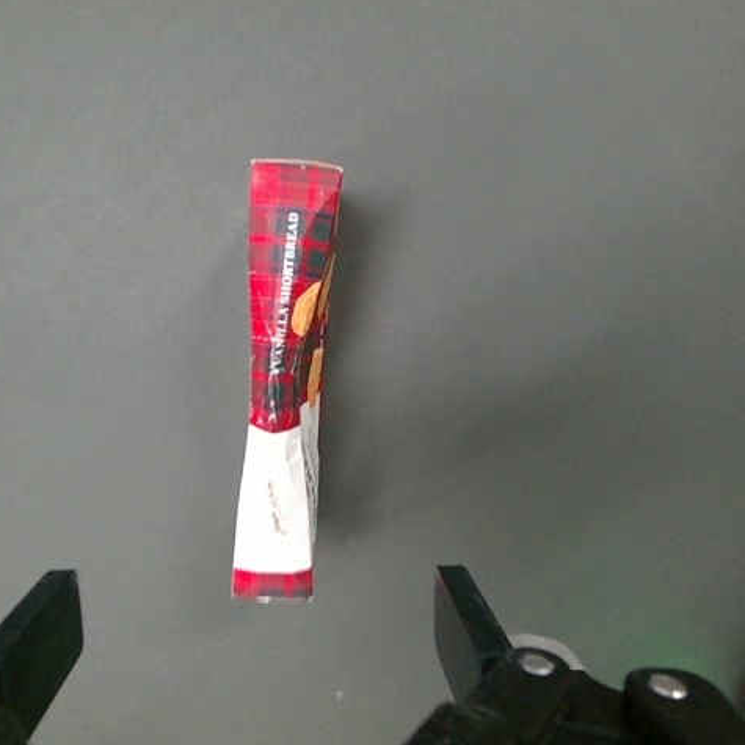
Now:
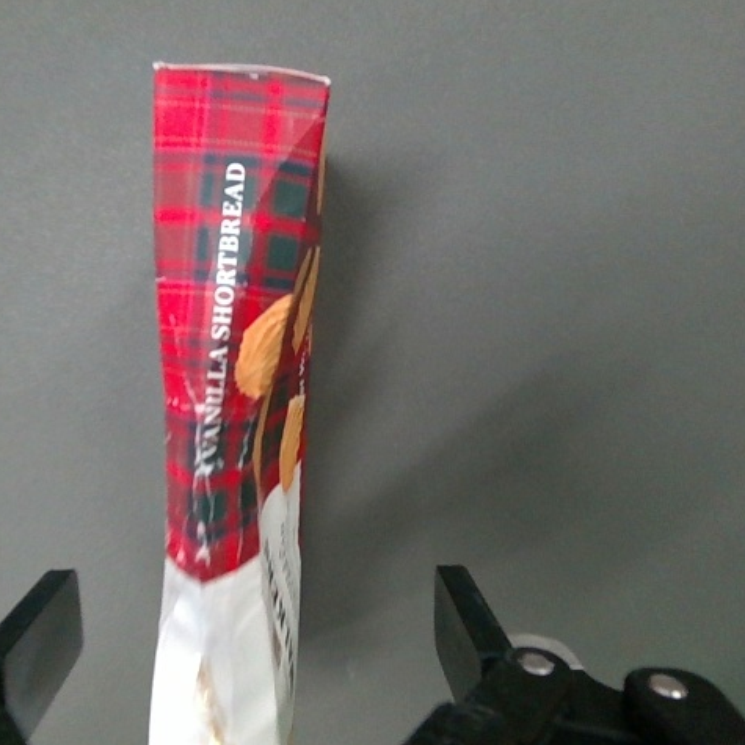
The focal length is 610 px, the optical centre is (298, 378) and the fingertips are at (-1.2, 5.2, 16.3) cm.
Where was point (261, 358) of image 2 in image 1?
[304, 314]
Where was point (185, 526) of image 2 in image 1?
[263, 402]
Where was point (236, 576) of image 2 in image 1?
[289, 432]
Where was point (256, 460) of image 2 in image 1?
[298, 377]
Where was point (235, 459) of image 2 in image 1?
[290, 368]
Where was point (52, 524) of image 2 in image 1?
[153, 434]
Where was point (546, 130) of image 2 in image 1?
[483, 179]
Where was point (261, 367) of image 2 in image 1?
[304, 319]
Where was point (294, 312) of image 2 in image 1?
[319, 293]
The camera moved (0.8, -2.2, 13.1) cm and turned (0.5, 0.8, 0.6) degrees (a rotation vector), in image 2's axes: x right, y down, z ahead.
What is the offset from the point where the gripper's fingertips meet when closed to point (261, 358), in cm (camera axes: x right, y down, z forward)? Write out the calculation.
Match in image 1: (304, 314)
Lens distortion: small
Corrected for the turn = (304, 314) rotated by (-0.5, -0.8, -0.6) degrees = (295, 319)
Disparity in y = 319 - 358 = -39 px
Pixels from centre = 319 - 378 = -59 px
Depth = (focal length * move down - pixels from centre * move ahead) / disparity = (610 * (-2.2) - (-59) * 13.1) / (-39) = (-1342 - (-772.9)) / (-39) = -569.1 / (-39) = 14.6 cm
Right of the camera = (x - centre x) * depth / focal length = (261 - 298) * 14.6 / 610 = -0.9 cm
Down from the camera = (y - centre y) * depth / focal length = (358 - 378) * 14.6 / 610 = -0.5 cm
Offset = (right, down, depth) - fingertips = (-0.9, -0.5, 14.6) - (-1.2, 5.2, 16.3) = (0.3, -5.7, -1.7) cm
Between the fingers? no
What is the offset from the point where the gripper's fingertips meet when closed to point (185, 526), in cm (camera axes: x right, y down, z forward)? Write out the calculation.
Match in image 1: (263, 402)
Lens distortion: small
Corrected for the turn = (263, 402) rotated by (-0.5, -0.8, -0.6) degrees = (255, 408)
Disparity in y = 408 - 526 = -118 px
Pixels from centre = 408 - 378 = 30 px
Depth = (focal length * move down - pixels from centre * move ahead) / disparity = (610 * (-2.2) - 30 * 13.1) / (-118) = (-1342 - 393) / (-118) = -1735 / (-118) = 14.7 cm
Right of the camera = (x - centre x) * depth / focal length = (185 - 298) * 14.7 / 610 = -2.7 cm
Down from the camera = (y - centre y) * depth / focal length = (526 - 378) * 14.7 / 610 = 3.6 cm
Offset = (right, down, depth) - fingertips = (-2.7, 3.6, 14.7) - (-1.2, 5.2, 16.3) = (-1.5, -1.6, -1.6) cm
Between the fingers? no
